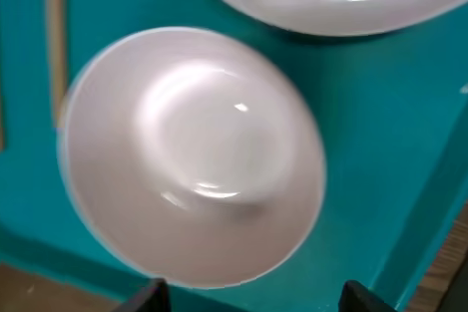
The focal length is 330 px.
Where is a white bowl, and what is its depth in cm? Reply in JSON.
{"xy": [191, 150], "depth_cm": 18.1}
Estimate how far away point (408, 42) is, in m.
0.154
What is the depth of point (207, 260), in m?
0.176
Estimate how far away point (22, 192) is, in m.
0.218
